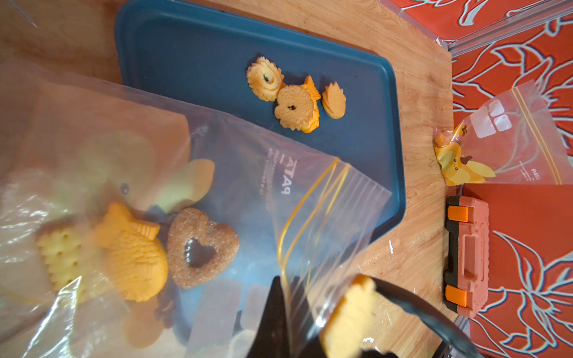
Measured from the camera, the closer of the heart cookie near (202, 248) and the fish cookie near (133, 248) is the fish cookie.
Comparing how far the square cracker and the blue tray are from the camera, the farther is the blue tray.
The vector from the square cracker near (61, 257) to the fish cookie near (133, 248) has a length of 3.4 cm.
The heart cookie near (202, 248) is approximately 4.9 cm in width.
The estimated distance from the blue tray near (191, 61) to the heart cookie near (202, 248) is 14.4 cm.
